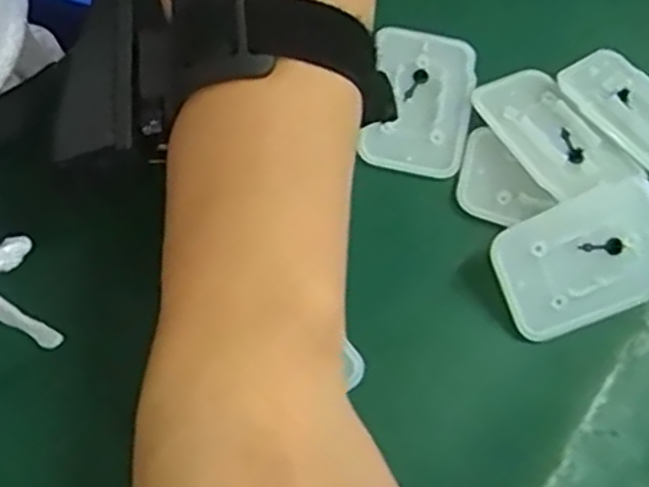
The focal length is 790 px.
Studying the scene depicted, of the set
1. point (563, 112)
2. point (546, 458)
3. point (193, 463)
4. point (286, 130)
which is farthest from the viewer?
point (563, 112)

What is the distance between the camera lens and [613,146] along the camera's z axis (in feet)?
1.033

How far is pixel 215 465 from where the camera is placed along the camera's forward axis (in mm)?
198

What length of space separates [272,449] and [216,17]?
0.407ft

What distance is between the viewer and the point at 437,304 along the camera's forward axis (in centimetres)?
29.9

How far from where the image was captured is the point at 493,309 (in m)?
0.295

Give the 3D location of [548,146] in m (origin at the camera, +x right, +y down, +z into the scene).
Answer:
(0.088, -0.038, 0.315)

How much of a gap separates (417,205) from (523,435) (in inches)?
3.67

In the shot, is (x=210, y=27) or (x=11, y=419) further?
(x=11, y=419)

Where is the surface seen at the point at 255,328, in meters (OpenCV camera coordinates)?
(-0.019, 0.023, 0.213)

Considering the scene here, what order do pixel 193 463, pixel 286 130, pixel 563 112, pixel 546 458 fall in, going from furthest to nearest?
pixel 563 112, pixel 546 458, pixel 286 130, pixel 193 463

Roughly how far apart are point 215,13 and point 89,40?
0.057 meters

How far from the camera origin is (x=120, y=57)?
255mm

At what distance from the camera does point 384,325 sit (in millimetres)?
293

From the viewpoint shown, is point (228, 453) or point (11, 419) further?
point (11, 419)

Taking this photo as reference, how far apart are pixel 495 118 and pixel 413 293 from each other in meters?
0.081

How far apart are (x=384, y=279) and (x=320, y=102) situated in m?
0.092

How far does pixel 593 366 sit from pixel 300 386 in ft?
0.407

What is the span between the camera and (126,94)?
0.810ft

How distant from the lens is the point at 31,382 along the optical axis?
11.15 inches

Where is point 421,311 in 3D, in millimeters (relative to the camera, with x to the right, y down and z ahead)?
(36, 25, 297)

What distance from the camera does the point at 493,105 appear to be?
32.5 centimetres

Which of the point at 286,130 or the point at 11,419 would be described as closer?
the point at 286,130
